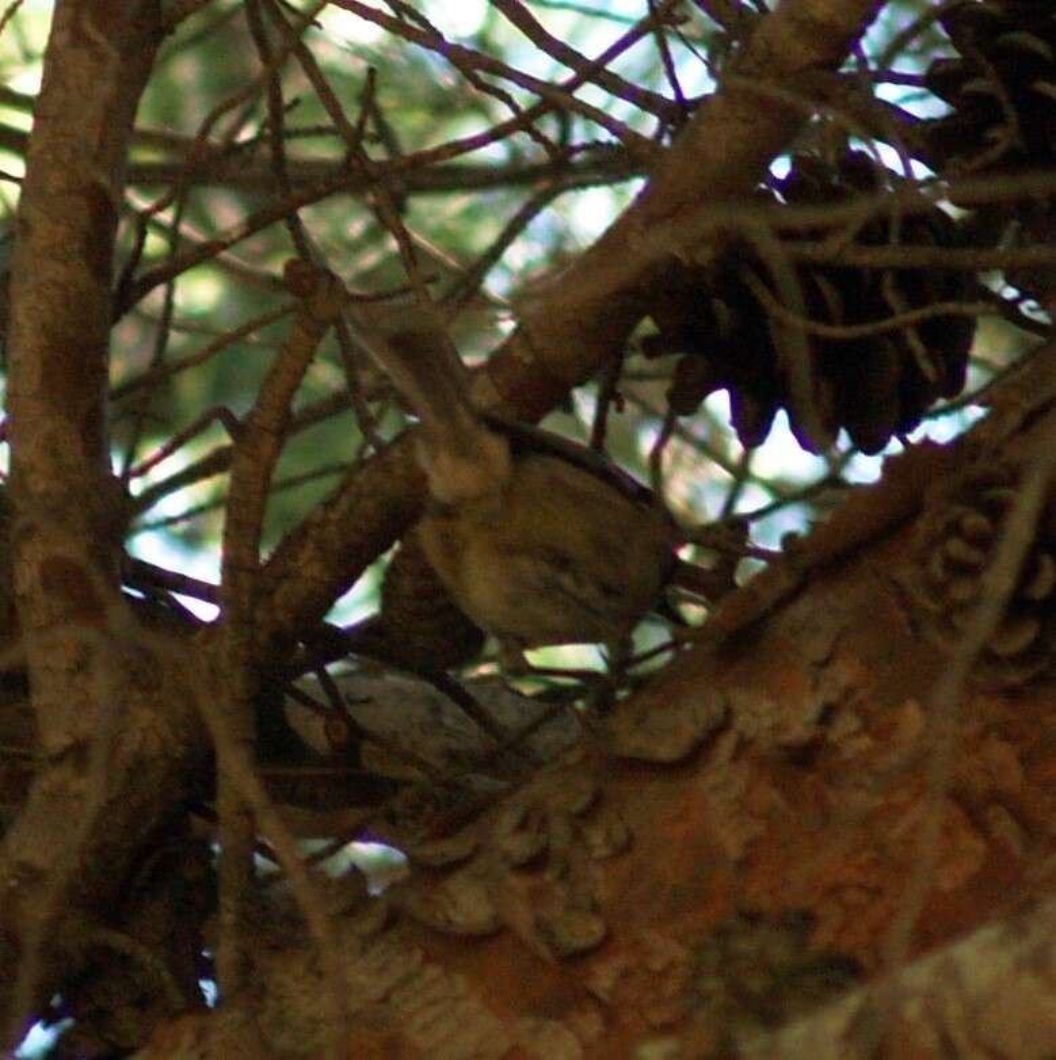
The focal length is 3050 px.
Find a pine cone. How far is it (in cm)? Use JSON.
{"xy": [830, 296], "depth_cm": 77.5}
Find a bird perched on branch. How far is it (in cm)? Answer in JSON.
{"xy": [522, 508], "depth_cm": 74.7}
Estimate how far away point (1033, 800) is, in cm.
67.2
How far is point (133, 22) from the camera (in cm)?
82.6
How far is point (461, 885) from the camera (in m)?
0.72
